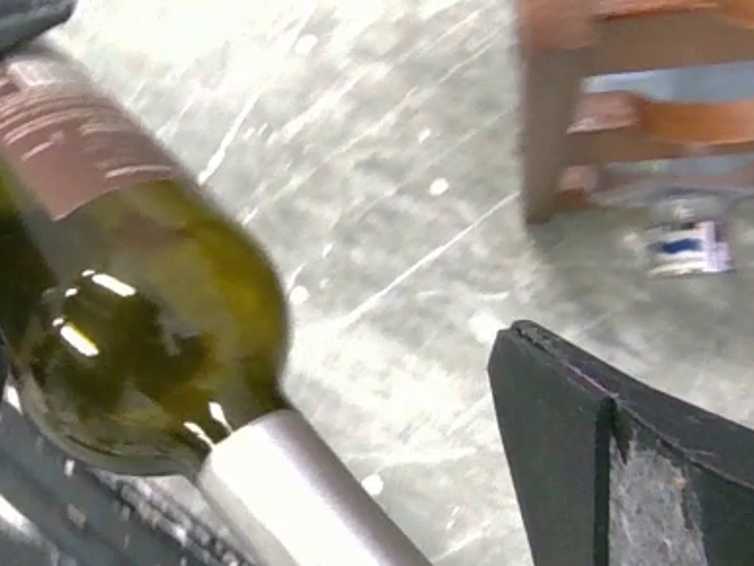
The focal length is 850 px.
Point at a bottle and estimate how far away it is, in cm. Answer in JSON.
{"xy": [83, 242], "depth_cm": 19.9}
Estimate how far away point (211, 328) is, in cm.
19.3
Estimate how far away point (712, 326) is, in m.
0.40
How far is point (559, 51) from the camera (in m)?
0.18
